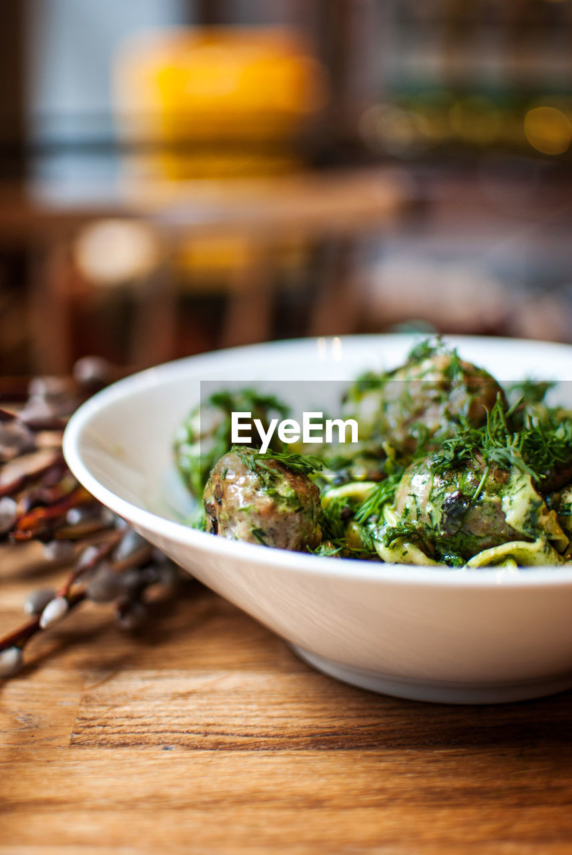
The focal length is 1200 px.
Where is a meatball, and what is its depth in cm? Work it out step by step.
Location: (425, 400)
Endpoints: (357, 417), (497, 383)
Size in the image = sqrt((497 - 357)^2 + (417 - 383)^2) = 144 px
Actual size ≈ 4.3 cm
Distance = focal length * actual size / size in the image = 1200 * 4.3 / 144 = 35.8 cm
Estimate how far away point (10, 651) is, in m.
0.338
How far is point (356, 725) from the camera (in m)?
0.315
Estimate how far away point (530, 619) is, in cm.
27.9
